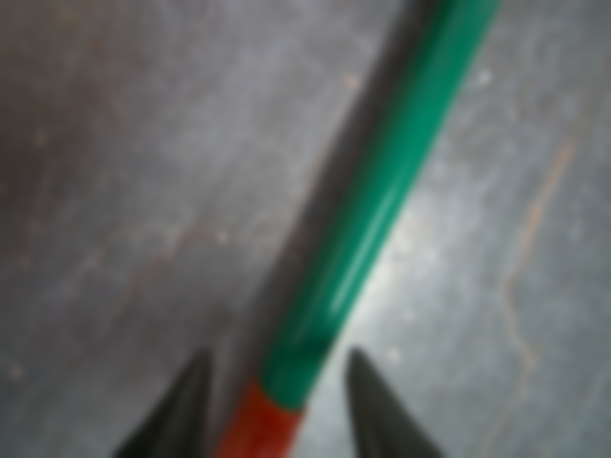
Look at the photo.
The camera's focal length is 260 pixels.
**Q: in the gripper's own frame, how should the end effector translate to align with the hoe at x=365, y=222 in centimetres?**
right: 3.3 centimeters, up: 4.4 centimeters

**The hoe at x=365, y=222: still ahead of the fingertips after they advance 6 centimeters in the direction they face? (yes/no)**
no

